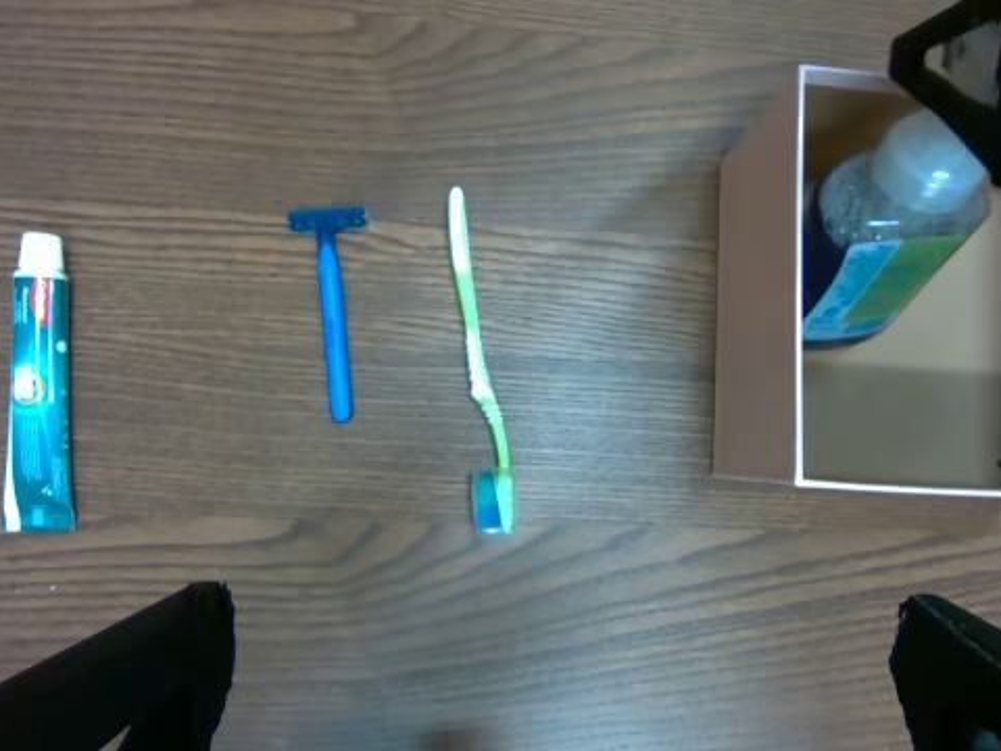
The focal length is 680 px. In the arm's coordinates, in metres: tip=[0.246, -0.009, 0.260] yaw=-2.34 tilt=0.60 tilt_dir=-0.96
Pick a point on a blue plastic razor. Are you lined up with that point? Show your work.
Blue plastic razor: at (326, 222)
Going straight down, the gripper lands at: (499, 505)
Offset right in the picture ~ -0.095 m
Offset up in the picture ~ 0.149 m
Picture right, in the arm's axes = (cos(yaw), sin(yaw)) = (cos(-2.34), sin(-2.34)) = (-0.696, -0.718)
Picture up, in the arm's axes = (-sin(yaw), cos(yaw)) = (0.718, -0.696)
Move = offset right * picture right + offset up * picture up = -0.095 * (-0.696, -0.718) + 0.149 * (0.718, -0.696) = (0.173, -0.035) m
Goal = tip + move = (0.246, -0.009) + (0.173, -0.035) = (0.419, -0.044) m
Distance to move = sqrt(0.173**2 + (-0.035)**2) = 0.177 m
Lined up (within 0.02 m)? 0.177 >= 0.02, so no
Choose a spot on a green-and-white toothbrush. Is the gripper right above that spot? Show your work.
Green-and-white toothbrush: at (493, 480)
Going straight down, the gripper lands at: (499, 505)
Offset right in the picture ~ -0.004 m
Offset up in the picture ~ 0.013 m
Picture right, in the arm's axes = (cos(yaw), sin(yaw)) = (cos(-2.34), sin(-2.34)) = (-0.696, -0.718)
Picture up, in the arm's axes = (-sin(yaw), cos(yaw)) = (0.718, -0.696)
Move = offset right * picture right + offset up * picture up = -0.004 * (-0.696, -0.718) + 0.013 * (0.718, -0.696) = (0.012, -0.006) m
Goal = tip + move = (0.246, -0.009) + (0.012, -0.006) = (0.258, -0.015) m
Distance to move = sqrt(0.012**2 + (-0.006)**2) = 0.013 m
Lined up (within 0.02 m)? 0.013 < 0.02, so yes
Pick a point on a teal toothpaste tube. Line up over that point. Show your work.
Teal toothpaste tube: at (38, 482)
Going straight down, the gripper lands at: (499, 505)
Offset right in the picture ~ -0.224 m
Offset up in the picture ~ 0.010 m
Picture right, in the arm's axes = (cos(yaw), sin(yaw)) = (cos(-2.34), sin(-2.34)) = (-0.696, -0.718)
Picture up, in the arm's axes = (-sin(yaw), cos(yaw)) = (0.718, -0.696)
Move = offset right * picture right + offset up * picture up = -0.224 * (-0.696, -0.718) + 0.010 * (0.718, -0.696) = (0.163, 0.154) m
Goal = tip + move = (0.246, -0.009) + (0.163, 0.154) = (0.409, 0.145) m
Distance to move = sqrt(0.163**2 + 0.154**2) = 0.224 m
Lined up already (within 0.02 m)? 0.224 >= 0.02, so no
